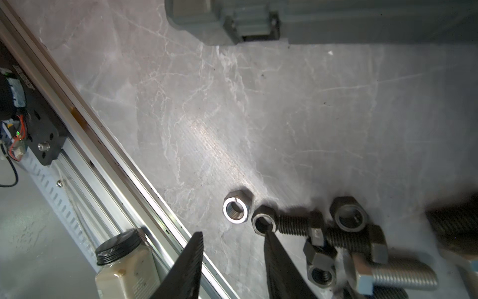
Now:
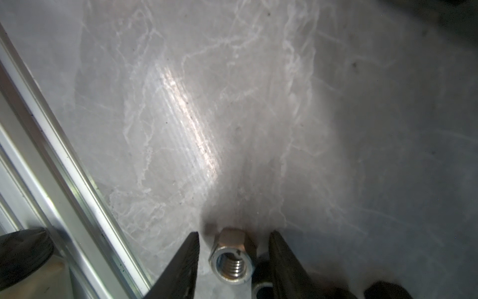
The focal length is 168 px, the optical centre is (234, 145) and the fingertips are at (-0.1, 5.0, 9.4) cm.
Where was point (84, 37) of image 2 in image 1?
[137, 113]
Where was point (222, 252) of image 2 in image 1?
[228, 202]
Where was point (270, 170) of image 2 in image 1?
[242, 147]
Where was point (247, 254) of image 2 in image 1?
[241, 200]
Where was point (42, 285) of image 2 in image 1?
[140, 258]
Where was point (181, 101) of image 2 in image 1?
[187, 126]
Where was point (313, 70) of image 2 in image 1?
[244, 86]
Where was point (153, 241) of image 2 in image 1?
[193, 215]
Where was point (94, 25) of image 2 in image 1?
[141, 105]
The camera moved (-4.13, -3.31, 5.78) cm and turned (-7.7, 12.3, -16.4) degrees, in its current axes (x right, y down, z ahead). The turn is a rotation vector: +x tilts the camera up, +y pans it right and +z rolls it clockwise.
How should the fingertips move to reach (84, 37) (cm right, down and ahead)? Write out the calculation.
Same point in image 1: (137, 113)
Lens distortion: small, but non-square pixels can throw off triangulation
Estimated depth: about 9.0 cm
Right of the camera: about -8.1 cm
Down from the camera: about -5.4 cm
Offset = (right, down, depth) - fingertips = (-8.1, -5.4, 9.0) - (-0.1, 5.0, 9.4) = (-8.0, -10.4, -0.4) cm
Between the fingers? no
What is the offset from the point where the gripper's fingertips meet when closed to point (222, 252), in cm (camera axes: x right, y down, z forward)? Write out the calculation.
Same point in image 1: (228, 202)
Lens distortion: small
Without the rotation = (228, 202) rotated by (7.7, -12.3, 16.4) degrees = (179, 171)
Disparity in y = 171 - 252 = -81 px
Pixels from centre = 171 - 145 = 26 px
Depth = (focal length * move down - pixels from centre * move ahead) / disparity = (168 * (-3.31) - 26 * 5.78) / (-81) = (-556.08 - 150.28) / (-81) = -706.36 / (-81) = 8.7 cm
Right of the camera: about -0.6 cm
Down from the camera: about 5.2 cm
Offset = (right, down, depth) - fingertips = (-0.6, 5.2, 8.7) - (-0.1, 5.0, 9.4) = (-0.5, 0.2, -0.7) cm
Between the fingers? yes
